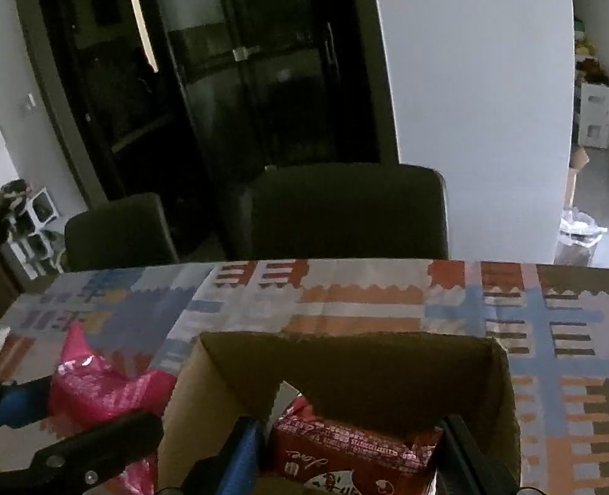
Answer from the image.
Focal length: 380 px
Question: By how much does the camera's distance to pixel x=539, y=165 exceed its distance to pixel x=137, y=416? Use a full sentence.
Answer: Subtracting the depth of pixel x=137, y=416 from that of pixel x=539, y=165 gives 0.979 meters.

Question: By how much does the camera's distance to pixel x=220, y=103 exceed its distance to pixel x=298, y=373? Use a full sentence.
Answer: Subtracting the depth of pixel x=298, y=373 from that of pixel x=220, y=103 gives 1.154 meters.

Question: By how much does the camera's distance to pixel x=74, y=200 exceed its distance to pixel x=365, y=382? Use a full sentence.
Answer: Subtracting the depth of pixel x=365, y=382 from that of pixel x=74, y=200 gives 1.532 meters.

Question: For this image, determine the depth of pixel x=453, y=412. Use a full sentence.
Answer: The camera sees pixel x=453, y=412 at a depth of 0.271 meters.

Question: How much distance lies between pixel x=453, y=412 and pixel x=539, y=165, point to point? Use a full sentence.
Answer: The distance separating pixel x=453, y=412 and pixel x=539, y=165 is roughly 1.145 meters.

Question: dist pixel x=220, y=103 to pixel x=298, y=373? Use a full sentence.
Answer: Going straight from pixel x=220, y=103 to pixel x=298, y=373 covers 1.384 meters.

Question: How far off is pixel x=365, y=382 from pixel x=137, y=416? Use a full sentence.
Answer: The straight-line distance between pixel x=137, y=416 and pixel x=365, y=382 is 0.194 meters.

